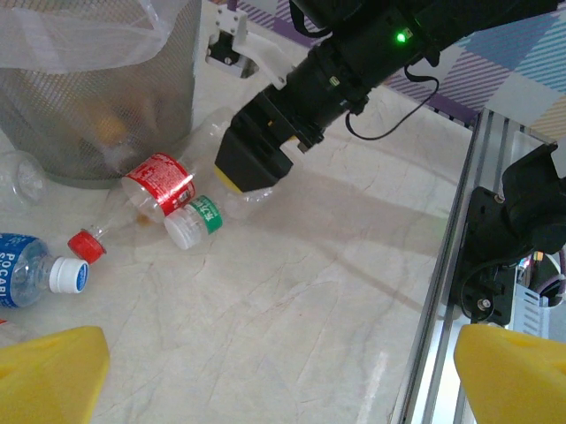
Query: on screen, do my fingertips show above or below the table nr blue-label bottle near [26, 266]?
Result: Below.
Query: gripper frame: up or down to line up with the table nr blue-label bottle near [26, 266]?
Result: Down.
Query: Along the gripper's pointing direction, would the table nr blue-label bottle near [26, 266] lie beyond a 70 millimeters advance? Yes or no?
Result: Yes.
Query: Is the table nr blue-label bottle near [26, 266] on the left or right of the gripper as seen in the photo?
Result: left
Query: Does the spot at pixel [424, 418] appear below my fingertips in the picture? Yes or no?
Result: Yes.
